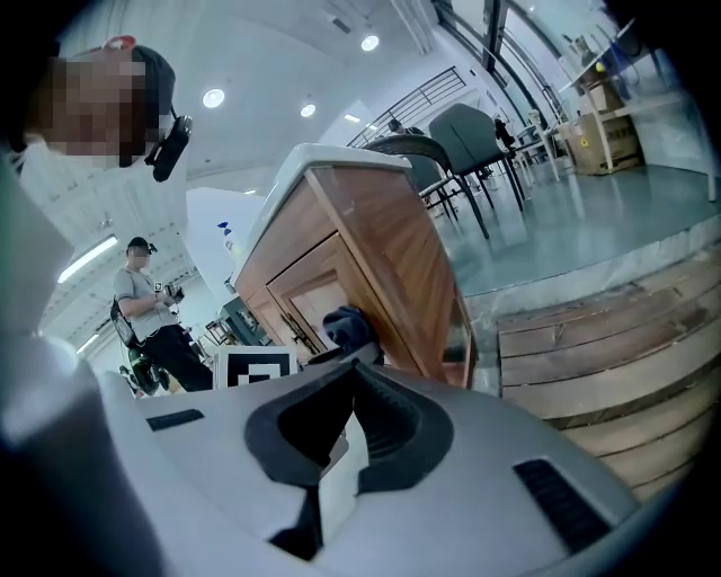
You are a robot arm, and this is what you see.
**hey which is further back, the surface at column 220, row 373 or the surface at column 459, row 172**
the surface at column 459, row 172

**For this image, determine the depth of the surface at column 363, row 289. Round it.**
around 20 cm

**Compare the depth of the surface at column 350, row 230 and the surface at column 259, row 334; which is closer to the camera?**
the surface at column 350, row 230

**Need depth of the surface at column 375, row 431 from the camera. Round it.**
around 8 cm

